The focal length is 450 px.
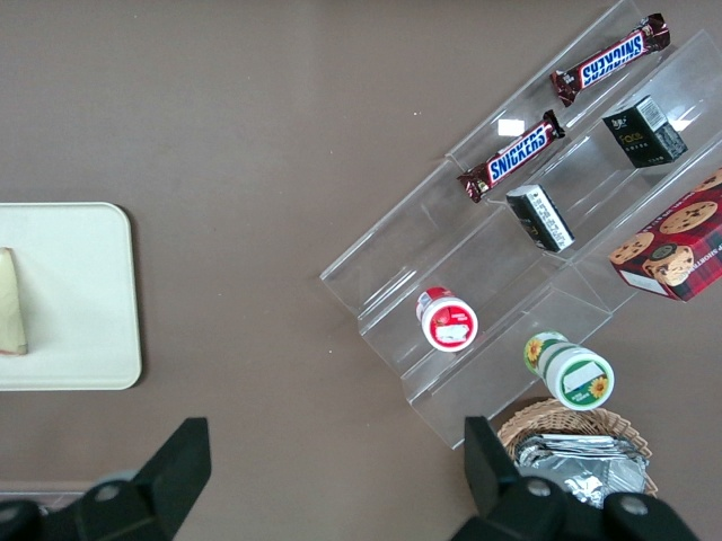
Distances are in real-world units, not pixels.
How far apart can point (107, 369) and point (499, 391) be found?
0.522 meters

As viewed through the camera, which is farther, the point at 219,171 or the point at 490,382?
the point at 219,171

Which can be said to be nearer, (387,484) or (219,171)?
(219,171)

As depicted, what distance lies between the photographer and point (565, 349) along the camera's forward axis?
395mm

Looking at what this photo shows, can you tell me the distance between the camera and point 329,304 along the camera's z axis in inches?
23.87

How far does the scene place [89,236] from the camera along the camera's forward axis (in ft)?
1.948

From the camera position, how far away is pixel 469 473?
136 millimetres

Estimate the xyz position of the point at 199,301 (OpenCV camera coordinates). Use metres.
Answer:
(-0.229, 0.047, 0.607)

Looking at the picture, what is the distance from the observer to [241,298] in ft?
1.988

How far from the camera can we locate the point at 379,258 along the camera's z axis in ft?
1.956

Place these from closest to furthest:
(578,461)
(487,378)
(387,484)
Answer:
(487,378), (578,461), (387,484)

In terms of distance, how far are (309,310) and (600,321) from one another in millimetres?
351

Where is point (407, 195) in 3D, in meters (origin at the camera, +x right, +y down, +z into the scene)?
(0.052, -0.093, 0.583)

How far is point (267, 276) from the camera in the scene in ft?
1.973

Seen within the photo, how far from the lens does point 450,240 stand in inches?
23.21

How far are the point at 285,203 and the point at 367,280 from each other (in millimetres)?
147

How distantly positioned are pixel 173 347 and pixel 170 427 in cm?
14.1

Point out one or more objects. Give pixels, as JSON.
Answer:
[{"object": "tray", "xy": [67, 303]}]
